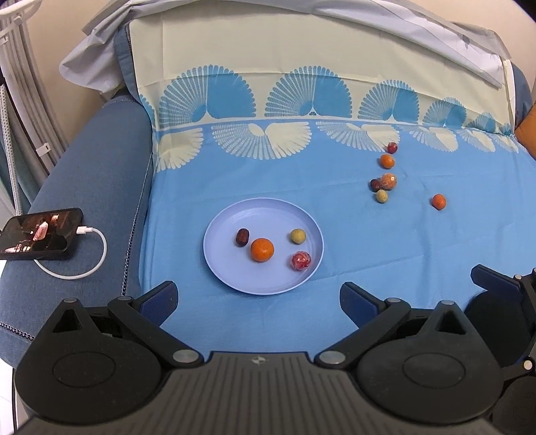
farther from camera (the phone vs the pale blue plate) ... the pale blue plate
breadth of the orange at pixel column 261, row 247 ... 38 mm
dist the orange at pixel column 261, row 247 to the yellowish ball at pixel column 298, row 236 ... 71 mm
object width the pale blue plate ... 199 mm
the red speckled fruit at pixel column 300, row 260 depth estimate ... 378 mm
